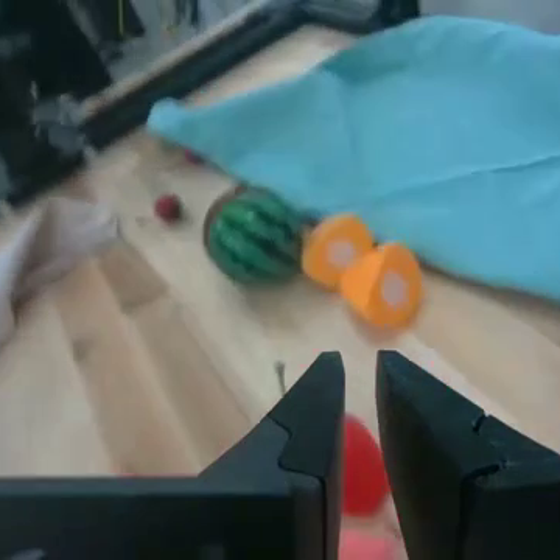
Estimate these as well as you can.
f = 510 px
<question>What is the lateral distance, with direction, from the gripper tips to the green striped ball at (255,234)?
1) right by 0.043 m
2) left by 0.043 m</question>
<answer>2)</answer>
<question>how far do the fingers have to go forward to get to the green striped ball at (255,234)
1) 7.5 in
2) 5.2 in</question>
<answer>1)</answer>
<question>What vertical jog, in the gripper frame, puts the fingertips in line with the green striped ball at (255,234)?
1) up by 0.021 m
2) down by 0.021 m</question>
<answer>2)</answer>
